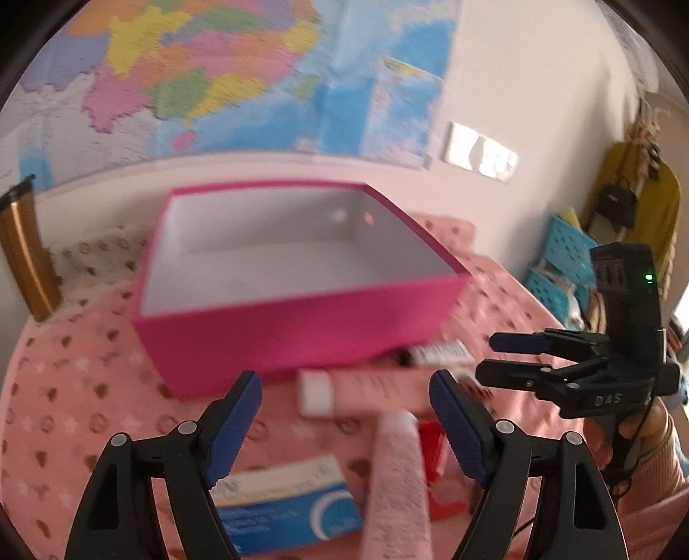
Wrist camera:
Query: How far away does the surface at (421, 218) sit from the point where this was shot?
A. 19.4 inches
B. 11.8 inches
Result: A. 19.4 inches
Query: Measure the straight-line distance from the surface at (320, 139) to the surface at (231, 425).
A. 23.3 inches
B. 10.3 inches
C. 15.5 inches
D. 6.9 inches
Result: C. 15.5 inches
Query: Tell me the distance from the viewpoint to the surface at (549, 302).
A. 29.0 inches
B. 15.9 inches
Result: A. 29.0 inches
